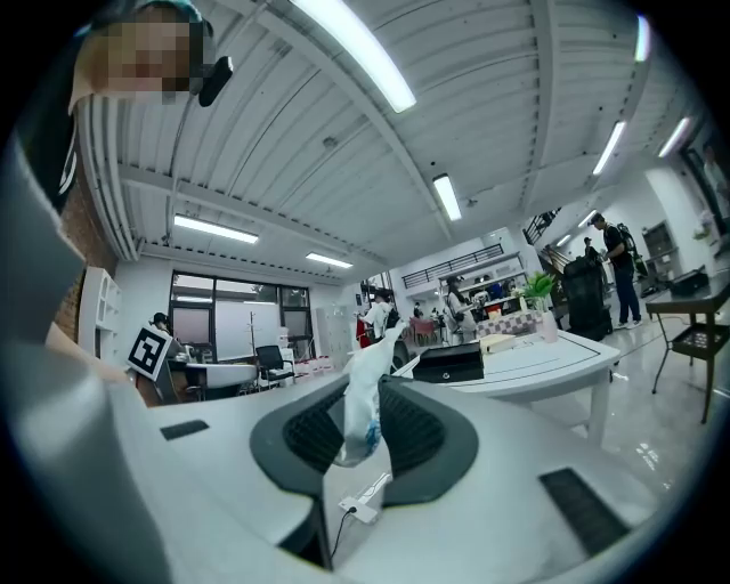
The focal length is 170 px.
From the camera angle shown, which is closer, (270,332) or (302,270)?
(270,332)

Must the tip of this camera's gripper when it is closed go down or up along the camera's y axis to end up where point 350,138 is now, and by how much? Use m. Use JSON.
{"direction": "up", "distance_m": 1.634}

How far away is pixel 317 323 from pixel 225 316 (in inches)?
95.97

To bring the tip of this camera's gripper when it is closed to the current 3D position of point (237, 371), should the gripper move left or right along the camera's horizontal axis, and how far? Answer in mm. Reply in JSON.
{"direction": "left", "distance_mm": 174}

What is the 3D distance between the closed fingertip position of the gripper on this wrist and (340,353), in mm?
4929

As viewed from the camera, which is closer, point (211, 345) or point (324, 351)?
point (211, 345)

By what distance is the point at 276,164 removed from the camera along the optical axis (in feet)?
5.238

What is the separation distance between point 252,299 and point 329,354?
8.092ft

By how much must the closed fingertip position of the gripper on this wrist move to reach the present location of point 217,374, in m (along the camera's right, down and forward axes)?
(-0.193, 0.065, 0.070)

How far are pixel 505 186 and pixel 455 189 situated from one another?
108.8 cm

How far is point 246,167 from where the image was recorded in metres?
1.494

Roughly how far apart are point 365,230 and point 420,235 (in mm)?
1364

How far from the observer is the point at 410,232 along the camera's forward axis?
3.606 m

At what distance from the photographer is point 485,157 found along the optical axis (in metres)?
1.794

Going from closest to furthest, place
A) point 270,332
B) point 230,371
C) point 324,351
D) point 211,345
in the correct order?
point 230,371
point 211,345
point 270,332
point 324,351

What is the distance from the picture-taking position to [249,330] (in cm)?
357.0

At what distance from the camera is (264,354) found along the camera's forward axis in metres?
2.939

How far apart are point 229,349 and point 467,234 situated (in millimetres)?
6263

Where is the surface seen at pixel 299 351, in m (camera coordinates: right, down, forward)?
(-1.869, 1.838, 4.590)

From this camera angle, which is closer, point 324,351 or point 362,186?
point 362,186

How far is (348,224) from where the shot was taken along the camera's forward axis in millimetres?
3020

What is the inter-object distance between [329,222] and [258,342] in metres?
3.236

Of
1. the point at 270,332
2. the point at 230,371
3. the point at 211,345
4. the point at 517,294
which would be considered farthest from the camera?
the point at 270,332

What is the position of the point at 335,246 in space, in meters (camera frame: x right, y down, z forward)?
(-0.581, -0.823, 3.390)

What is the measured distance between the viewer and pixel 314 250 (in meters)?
3.764

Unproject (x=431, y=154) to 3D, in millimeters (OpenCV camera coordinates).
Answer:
(850, -1692, 1784)

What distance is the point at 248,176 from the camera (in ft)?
5.299
